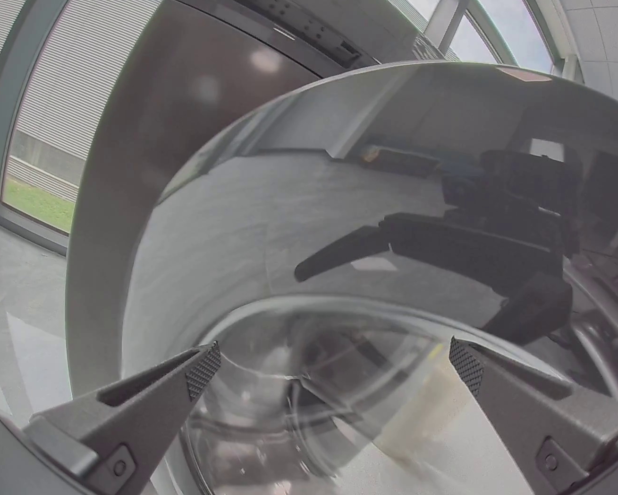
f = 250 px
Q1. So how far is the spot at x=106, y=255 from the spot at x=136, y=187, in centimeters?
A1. approx. 6.7 centimeters

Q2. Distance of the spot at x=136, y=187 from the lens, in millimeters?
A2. approx. 170 millimeters

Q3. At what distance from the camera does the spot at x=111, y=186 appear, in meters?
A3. approx. 0.163 meters

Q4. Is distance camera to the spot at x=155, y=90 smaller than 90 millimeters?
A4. no

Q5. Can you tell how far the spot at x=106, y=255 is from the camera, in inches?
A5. approx. 7.1 inches

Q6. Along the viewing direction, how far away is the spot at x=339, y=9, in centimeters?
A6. approx. 14.6 centimeters

